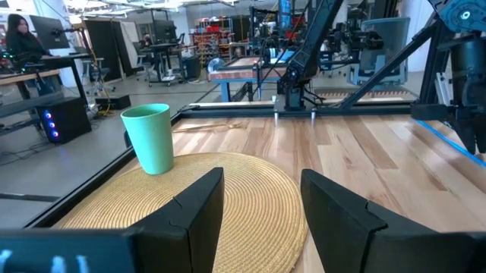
the cup located at <146, 118> len: 14 centimeters
the cup located at <146, 118> or the round woven placemat located at <263, 227> nearer camera: The round woven placemat
